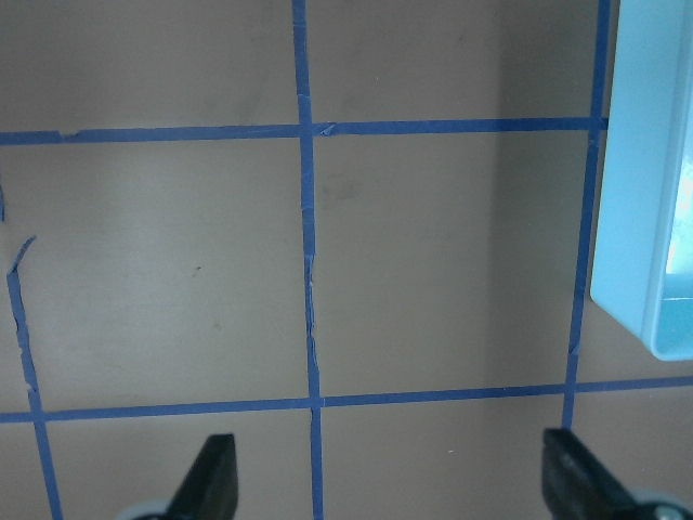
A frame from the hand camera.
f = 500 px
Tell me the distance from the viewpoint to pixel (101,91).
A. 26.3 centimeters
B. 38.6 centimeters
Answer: B. 38.6 centimeters
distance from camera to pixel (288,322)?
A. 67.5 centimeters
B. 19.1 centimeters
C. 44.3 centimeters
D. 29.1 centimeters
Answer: C. 44.3 centimeters
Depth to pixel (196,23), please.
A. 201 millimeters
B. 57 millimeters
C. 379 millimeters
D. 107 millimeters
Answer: C. 379 millimeters
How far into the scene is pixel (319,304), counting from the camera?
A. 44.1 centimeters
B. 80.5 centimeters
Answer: A. 44.1 centimeters
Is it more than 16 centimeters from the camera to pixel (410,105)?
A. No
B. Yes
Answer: B. Yes
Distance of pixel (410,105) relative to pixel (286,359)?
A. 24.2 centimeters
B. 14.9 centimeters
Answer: A. 24.2 centimeters
